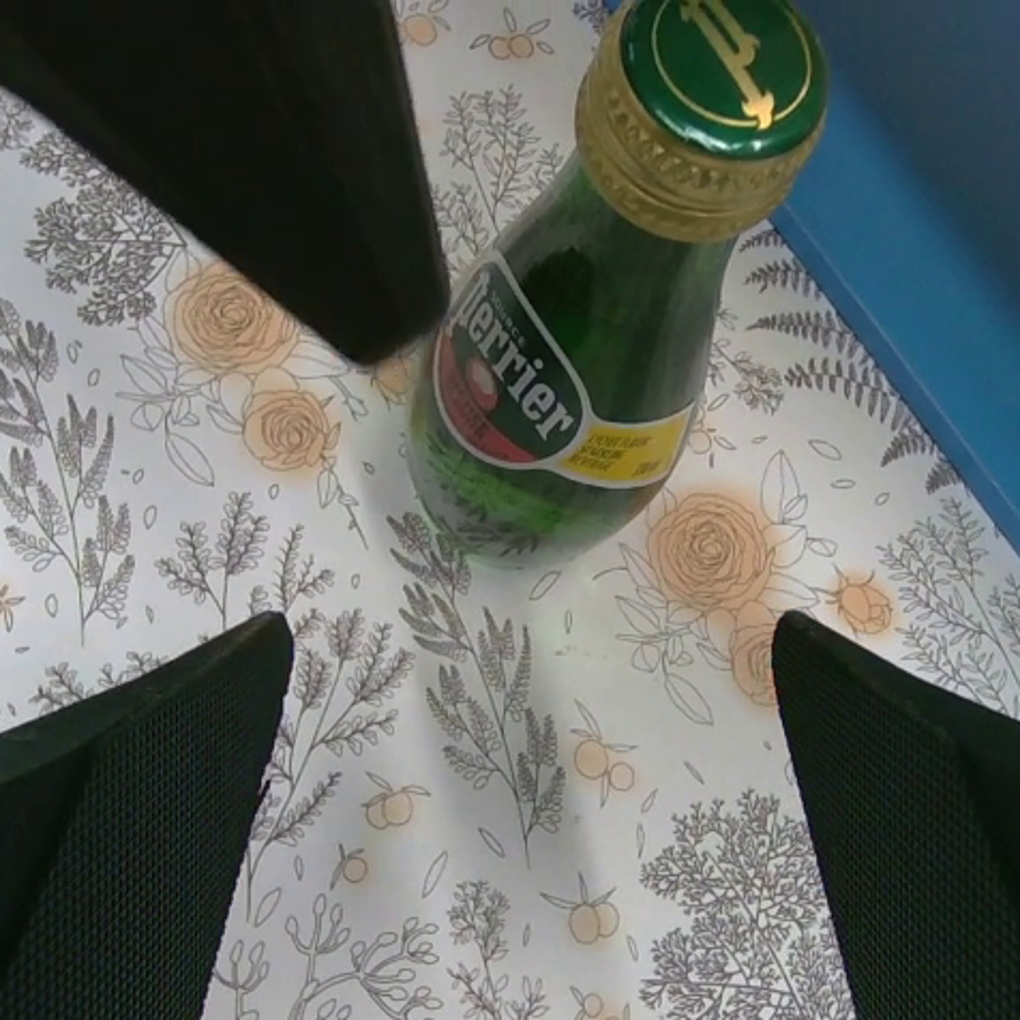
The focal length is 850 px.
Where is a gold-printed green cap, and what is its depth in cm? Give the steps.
Pixel: (699, 118)
Opposite edges: (577, 121), (823, 121)
Span in pixels = 823 − 577 = 246 px
Actual span ≈ 2.8 cm
Depth = focal length × actual span / span in pixels = 850 × 2.8 / 246 = 9.7 cm
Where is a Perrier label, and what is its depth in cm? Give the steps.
Pixel: (558, 395)
Opposite edges: (511, 227), (713, 315)
Span in pixels = √((713 − 511)² + (315 − 227)²) = 220 px
Actual span ≈ 3.7 cm
Depth = focal length × actual span / span in pixels = 850 × 3.7 / 220 = 14.3 cm
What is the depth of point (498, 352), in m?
0.150
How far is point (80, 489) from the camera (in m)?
0.251
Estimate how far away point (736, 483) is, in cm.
28.5
